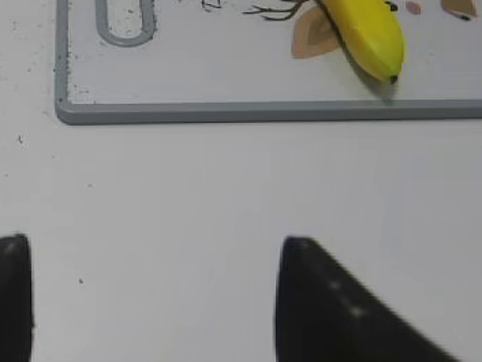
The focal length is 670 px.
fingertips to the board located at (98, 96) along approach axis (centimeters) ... 29.6
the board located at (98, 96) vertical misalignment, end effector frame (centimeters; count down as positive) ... 6.7
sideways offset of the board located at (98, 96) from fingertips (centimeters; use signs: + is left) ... 3.1
